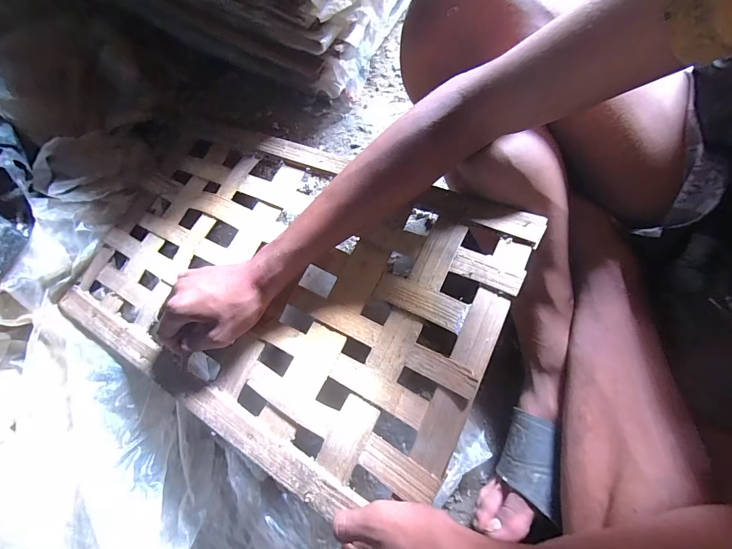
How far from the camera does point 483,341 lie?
0.971 ft

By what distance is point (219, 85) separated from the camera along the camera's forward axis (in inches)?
20.64

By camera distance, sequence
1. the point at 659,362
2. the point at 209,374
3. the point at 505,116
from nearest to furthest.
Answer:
the point at 505,116 → the point at 659,362 → the point at 209,374

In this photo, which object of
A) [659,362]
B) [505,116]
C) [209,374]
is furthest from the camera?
[209,374]

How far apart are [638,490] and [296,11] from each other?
0.577m

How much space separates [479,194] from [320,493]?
1.055 ft

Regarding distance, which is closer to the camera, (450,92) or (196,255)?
(450,92)

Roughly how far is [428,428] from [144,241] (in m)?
0.439

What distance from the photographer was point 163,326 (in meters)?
0.325

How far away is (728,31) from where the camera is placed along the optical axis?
154 mm

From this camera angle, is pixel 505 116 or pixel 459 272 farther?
pixel 459 272

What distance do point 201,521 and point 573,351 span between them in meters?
0.457

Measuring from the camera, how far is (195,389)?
1.158 ft

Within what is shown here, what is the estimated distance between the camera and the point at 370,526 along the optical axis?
22.8 cm

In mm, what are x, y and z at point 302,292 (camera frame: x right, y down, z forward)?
(-69, 19, 361)

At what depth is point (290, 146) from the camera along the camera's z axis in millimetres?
447

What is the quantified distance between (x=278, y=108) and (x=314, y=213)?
0.306 metres

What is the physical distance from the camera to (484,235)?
343 millimetres

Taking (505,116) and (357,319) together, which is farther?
(357,319)

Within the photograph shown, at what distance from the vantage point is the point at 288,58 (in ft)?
1.517

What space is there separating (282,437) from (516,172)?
341 millimetres

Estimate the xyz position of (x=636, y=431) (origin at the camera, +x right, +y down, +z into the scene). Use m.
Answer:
(0.223, 0.130, 0.273)

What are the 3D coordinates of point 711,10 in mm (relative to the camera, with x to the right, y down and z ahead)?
(158, -121, 151)
